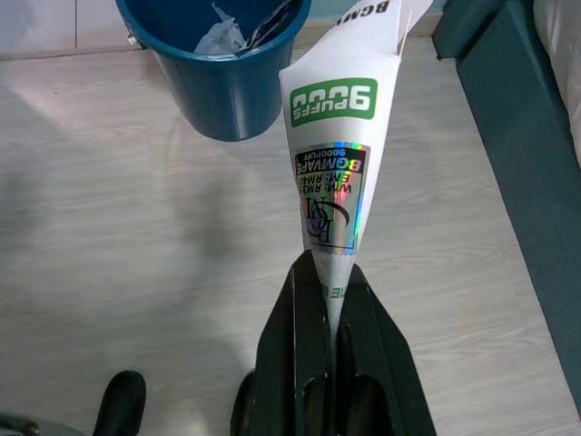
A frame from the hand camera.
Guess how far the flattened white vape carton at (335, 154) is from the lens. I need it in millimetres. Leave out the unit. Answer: 71
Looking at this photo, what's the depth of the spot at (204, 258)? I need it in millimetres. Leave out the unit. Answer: 723
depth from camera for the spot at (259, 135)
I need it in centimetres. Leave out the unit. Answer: 81.2
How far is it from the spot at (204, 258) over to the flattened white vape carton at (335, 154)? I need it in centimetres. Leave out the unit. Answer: 68.4
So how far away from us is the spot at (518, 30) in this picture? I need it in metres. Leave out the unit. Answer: 0.697
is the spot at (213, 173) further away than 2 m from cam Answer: No.
